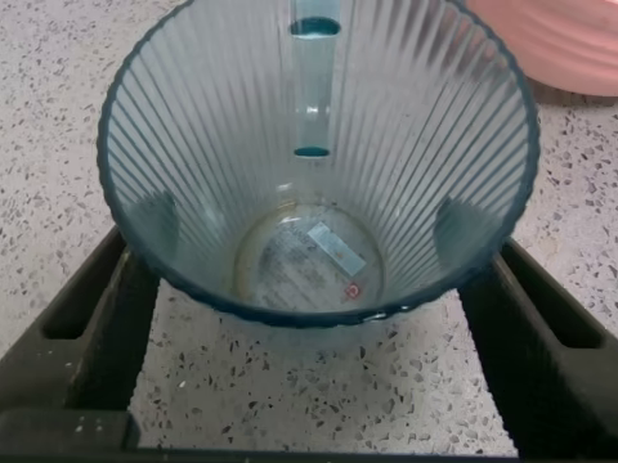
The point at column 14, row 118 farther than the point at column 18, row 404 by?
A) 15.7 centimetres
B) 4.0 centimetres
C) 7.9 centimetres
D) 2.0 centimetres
A)
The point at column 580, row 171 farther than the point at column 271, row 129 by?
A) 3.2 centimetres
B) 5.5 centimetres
B)
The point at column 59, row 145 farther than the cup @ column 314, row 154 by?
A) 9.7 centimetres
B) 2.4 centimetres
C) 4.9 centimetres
C)
